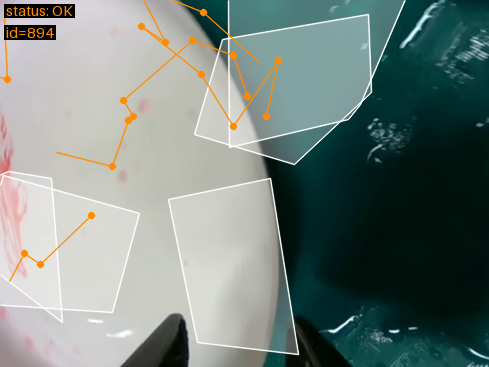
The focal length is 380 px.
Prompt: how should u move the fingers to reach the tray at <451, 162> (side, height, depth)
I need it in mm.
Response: 54 mm to the right, 39 mm up, 18 mm forward

